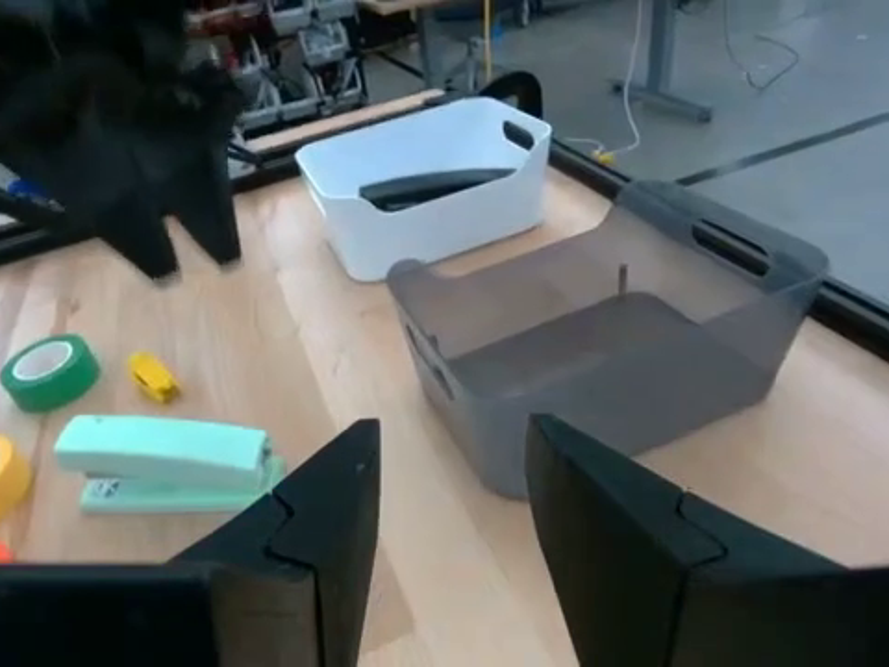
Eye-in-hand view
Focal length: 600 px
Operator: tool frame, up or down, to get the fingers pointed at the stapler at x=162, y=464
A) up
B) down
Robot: B
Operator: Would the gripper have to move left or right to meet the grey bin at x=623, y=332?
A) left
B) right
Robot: B
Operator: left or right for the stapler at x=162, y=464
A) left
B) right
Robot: A
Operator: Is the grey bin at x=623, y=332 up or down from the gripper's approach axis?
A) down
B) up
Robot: A
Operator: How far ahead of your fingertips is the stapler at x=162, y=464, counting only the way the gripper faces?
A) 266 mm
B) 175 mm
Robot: B
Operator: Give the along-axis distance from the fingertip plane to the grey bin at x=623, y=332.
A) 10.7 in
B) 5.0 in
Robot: A
